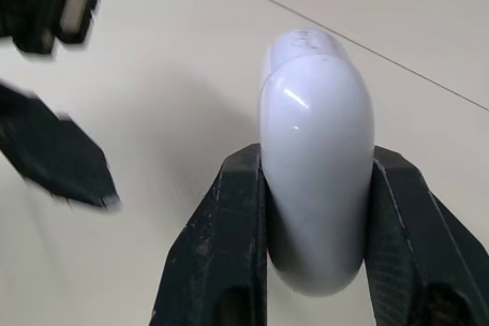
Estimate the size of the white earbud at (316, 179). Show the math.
True size ≈ 5.3 cm
Opposite edges: (316, 30), (316, 294)
Size in the image = 294 - 30 = 264 px
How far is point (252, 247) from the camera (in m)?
0.061
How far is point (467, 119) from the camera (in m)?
0.259
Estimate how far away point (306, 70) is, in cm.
7.4
